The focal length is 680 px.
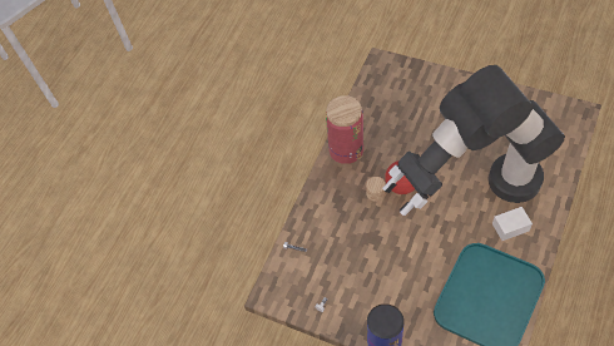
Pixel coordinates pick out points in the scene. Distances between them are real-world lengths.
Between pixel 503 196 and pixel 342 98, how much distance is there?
1.284ft

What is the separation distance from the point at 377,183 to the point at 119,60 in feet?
5.493

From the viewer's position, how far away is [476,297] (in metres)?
1.345

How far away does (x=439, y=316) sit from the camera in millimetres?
1330

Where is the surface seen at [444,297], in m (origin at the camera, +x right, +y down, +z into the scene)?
(0.271, 0.247, 1.350)

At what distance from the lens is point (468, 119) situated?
3.829ft

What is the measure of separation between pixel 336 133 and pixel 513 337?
21.07 inches

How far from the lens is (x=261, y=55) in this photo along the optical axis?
2.731m

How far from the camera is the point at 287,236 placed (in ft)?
4.778

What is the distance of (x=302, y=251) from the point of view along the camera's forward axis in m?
1.427

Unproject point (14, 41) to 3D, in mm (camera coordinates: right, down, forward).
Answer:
(-1019, -456, 2378)

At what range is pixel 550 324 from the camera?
2058mm

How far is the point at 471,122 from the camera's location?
1.161 m

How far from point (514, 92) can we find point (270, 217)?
131.8cm

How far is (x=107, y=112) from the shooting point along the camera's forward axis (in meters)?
2.648

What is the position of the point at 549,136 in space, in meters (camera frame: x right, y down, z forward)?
(0.441, -0.066, 1.274)

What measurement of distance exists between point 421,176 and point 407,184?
20.1 cm
